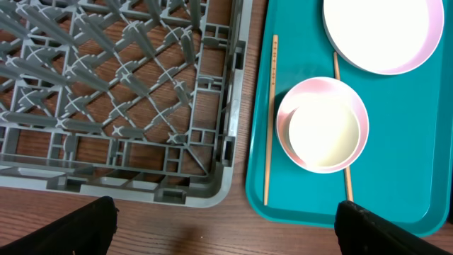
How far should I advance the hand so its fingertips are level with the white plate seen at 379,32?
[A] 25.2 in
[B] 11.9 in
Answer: [B]
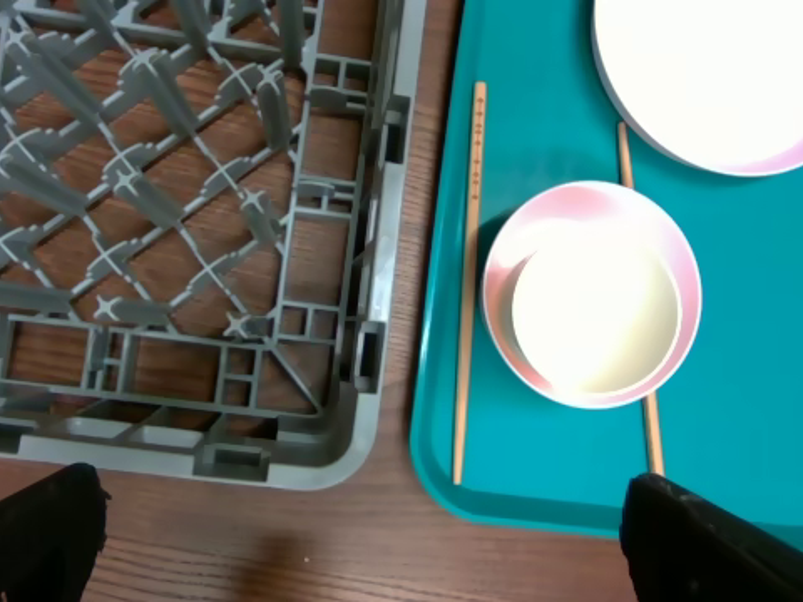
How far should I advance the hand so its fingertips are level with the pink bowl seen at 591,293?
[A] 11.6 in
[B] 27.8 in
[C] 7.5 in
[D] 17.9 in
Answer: [C]
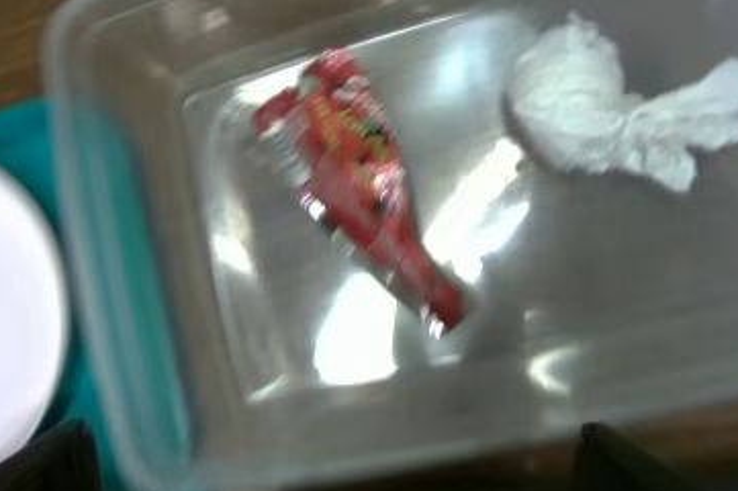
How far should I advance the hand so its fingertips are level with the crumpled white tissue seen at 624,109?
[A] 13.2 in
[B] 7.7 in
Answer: [B]
